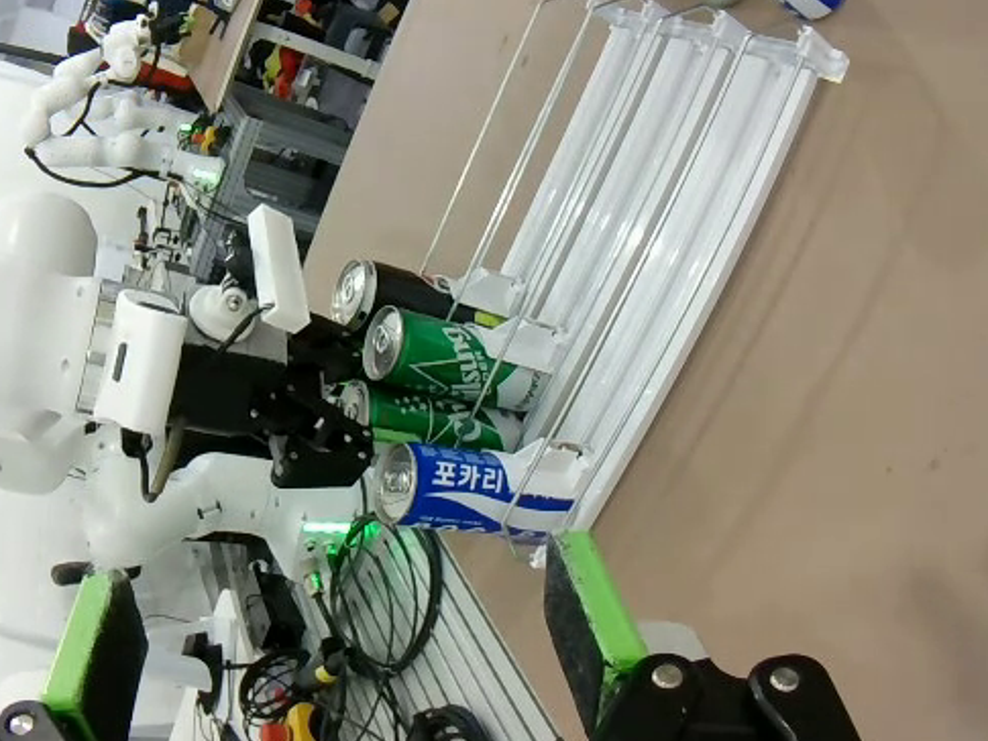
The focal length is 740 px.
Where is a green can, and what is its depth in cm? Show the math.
Location: (422, 355)
Endpoints: (446, 396), (464, 327)
Span in the image = sqrt((464 - 446)^2 + (396 - 327)^2) = 71 px
Physical span ≈ 4.9 cm
Distance from the camera = focal length * physical span / span in the image = 740 * 4.9 / 71 = 51.1 cm
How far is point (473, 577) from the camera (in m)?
0.588
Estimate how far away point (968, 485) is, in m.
0.268
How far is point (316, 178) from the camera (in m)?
2.941
